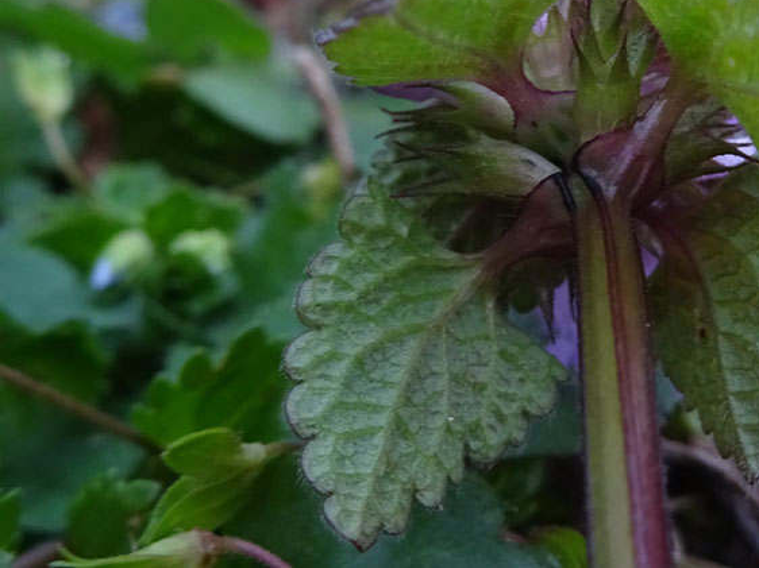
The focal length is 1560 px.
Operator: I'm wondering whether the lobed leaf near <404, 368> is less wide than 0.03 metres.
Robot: Yes
